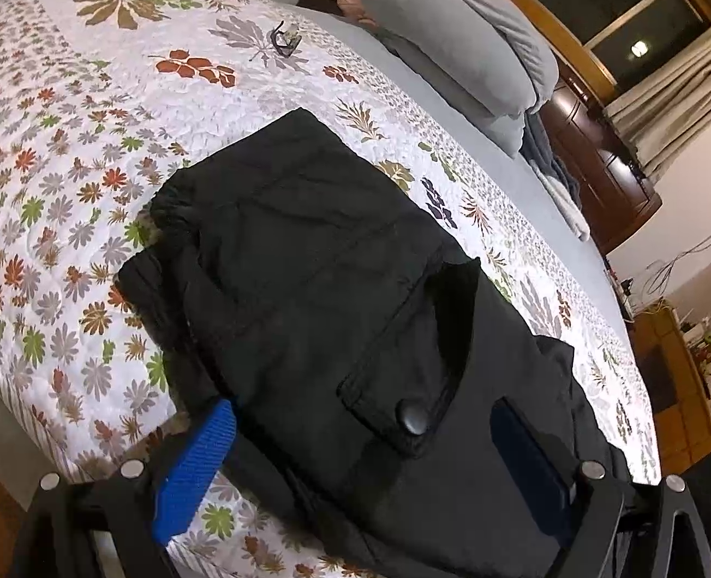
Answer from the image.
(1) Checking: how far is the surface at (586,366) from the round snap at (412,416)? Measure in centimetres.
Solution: Straight line: 55.8 cm.
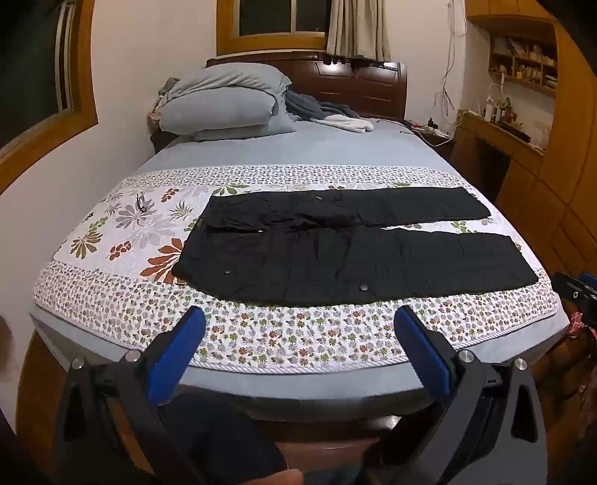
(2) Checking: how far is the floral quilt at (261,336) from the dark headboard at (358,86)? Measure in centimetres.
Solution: Straight line: 214.2 cm.
